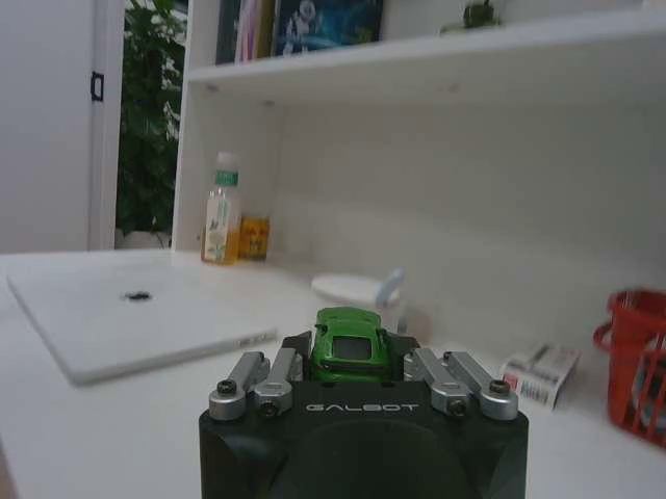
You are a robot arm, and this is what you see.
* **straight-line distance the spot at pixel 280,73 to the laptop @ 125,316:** 38 cm
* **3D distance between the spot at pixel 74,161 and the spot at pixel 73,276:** 158 cm
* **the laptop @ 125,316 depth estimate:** 44 cm
